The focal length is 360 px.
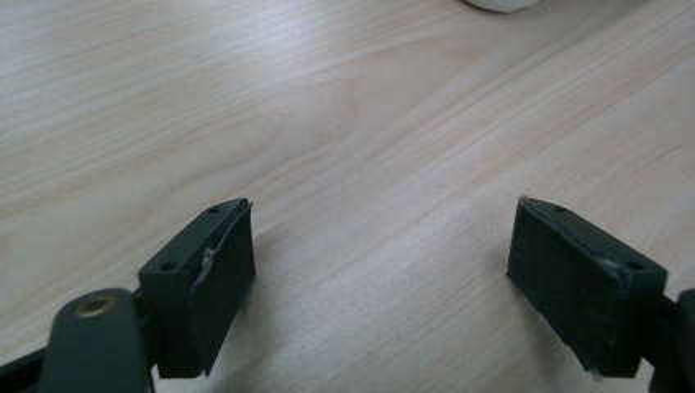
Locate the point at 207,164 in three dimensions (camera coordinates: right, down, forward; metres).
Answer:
(-0.049, -0.011, 0.123)

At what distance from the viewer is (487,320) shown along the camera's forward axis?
9.9cm

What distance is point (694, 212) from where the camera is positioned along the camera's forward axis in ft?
0.378

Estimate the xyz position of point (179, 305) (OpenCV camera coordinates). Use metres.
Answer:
(-0.029, 0.019, 0.061)

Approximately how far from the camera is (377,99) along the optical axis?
0.138 m

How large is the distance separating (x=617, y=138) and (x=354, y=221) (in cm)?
10.3

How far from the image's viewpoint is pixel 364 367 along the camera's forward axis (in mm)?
93

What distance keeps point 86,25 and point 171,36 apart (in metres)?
0.041

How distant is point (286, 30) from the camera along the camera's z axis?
15.8 centimetres

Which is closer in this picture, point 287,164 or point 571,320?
point 571,320

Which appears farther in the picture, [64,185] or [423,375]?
[64,185]

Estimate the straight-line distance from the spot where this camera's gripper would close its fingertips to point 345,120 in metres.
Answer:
0.042

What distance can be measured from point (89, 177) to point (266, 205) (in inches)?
2.46

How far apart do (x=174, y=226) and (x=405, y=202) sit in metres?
0.074

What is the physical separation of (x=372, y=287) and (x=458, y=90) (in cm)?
8.6

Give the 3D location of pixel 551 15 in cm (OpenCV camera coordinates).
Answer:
(9.5, -8.5, 16.4)

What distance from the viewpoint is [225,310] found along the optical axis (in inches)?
2.94

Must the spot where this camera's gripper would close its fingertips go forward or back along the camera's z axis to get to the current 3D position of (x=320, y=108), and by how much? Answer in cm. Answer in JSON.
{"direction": "forward", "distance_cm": 2.2}

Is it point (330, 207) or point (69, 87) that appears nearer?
point (330, 207)

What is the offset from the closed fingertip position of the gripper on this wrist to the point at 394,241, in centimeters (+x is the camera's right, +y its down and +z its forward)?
(0.5, 0.6, -0.4)

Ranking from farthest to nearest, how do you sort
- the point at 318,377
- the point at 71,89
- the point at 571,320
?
the point at 71,89 → the point at 318,377 → the point at 571,320

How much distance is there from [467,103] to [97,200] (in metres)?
0.135

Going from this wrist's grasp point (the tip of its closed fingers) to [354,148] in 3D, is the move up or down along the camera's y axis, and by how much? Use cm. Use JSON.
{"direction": "up", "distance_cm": 2.5}

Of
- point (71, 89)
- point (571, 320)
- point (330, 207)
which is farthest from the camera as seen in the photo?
point (71, 89)

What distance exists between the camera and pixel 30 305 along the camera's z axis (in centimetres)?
10.0

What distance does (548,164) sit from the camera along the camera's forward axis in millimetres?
124

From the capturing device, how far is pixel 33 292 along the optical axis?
102 mm
